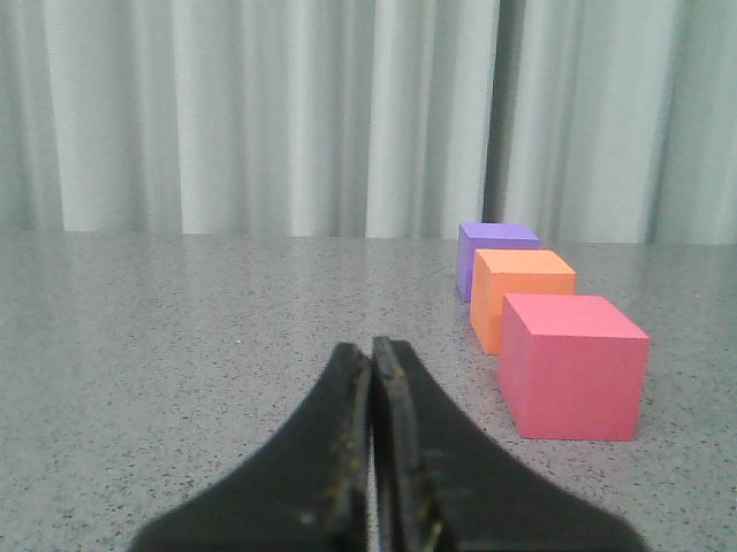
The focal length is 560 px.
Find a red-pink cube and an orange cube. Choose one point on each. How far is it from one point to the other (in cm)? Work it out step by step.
Red-pink cube: at (574, 355), depth ≈ 29.0 cm
Orange cube: at (502, 270), depth ≈ 38.8 cm
Gap across the image ≈ 4.2 cm
Depth gap = 38.8 - 29.0 = 9.8 cm
Total distance = sqrt(gap across the image^2 + depth gap^2) = sqrt(4.2^2 + 9.8^2) = 10.7 cm
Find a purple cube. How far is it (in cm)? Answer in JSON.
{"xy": [475, 235], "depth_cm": 49.2}
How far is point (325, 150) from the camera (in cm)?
71.2
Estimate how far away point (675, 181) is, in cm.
74.5
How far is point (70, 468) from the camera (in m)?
0.270
